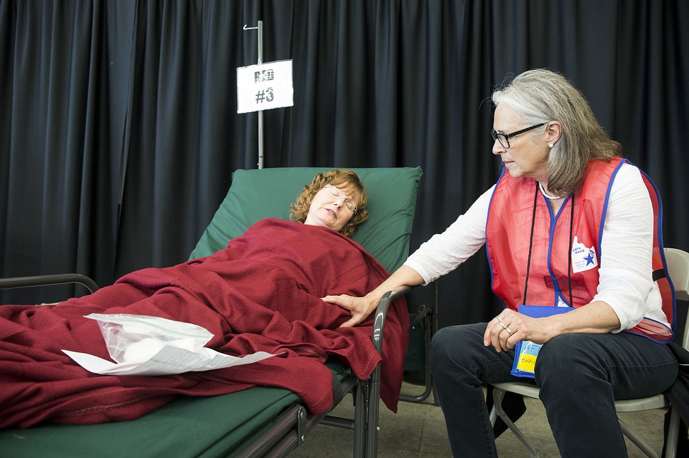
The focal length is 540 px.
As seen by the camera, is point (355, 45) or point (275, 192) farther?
point (355, 45)

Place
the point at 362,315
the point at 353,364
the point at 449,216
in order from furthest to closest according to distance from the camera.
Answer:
1. the point at 449,216
2. the point at 362,315
3. the point at 353,364

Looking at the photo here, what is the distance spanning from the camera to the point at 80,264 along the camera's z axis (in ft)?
9.68

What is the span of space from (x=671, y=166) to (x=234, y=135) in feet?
7.13

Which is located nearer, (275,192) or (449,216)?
(275,192)

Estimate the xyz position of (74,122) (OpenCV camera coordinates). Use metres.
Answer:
(-1.52, -0.60, 3.02)

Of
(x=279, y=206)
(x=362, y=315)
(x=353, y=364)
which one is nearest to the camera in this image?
(x=353, y=364)

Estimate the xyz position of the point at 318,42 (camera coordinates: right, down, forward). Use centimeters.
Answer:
(-14, -97, 279)

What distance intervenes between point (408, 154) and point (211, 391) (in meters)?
1.96

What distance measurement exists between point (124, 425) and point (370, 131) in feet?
7.26

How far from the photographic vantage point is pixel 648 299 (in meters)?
1.25

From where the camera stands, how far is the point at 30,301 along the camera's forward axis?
3.08 meters

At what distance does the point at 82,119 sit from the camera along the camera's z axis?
3051 mm

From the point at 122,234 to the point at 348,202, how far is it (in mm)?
1632

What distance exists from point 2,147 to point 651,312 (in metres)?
3.40

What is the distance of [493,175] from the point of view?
2.63m

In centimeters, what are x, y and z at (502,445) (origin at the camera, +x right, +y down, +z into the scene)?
(55, 75, 187)

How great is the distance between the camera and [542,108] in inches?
52.4

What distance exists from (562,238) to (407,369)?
3.91 ft

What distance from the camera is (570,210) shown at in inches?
52.4

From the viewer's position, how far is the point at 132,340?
35.4 inches

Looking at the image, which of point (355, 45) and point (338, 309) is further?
point (355, 45)

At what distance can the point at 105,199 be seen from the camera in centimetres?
306
